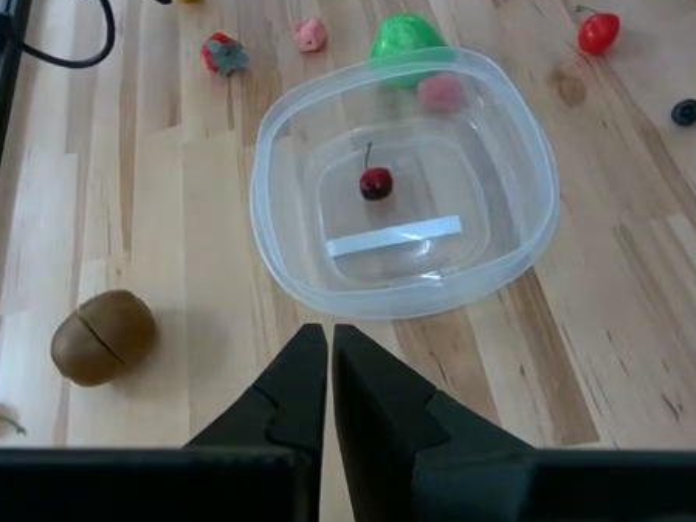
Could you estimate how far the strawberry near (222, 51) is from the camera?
42.2 centimetres

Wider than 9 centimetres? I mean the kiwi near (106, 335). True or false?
false

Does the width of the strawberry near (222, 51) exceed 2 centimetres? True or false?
true

